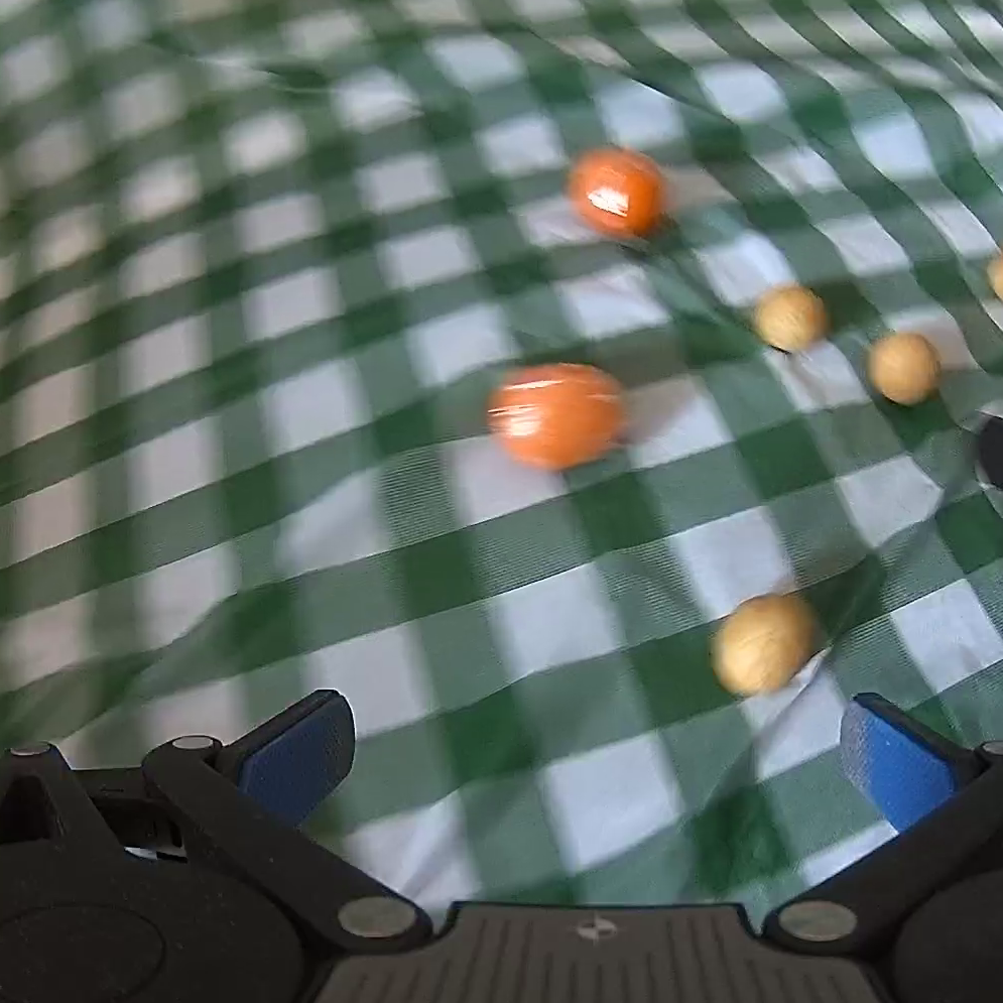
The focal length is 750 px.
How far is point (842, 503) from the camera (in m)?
0.24
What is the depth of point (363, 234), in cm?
30.7
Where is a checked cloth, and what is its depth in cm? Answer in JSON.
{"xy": [196, 220], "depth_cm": 31.1}
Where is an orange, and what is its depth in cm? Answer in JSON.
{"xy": [553, 415], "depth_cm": 23.5}
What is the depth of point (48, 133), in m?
0.29
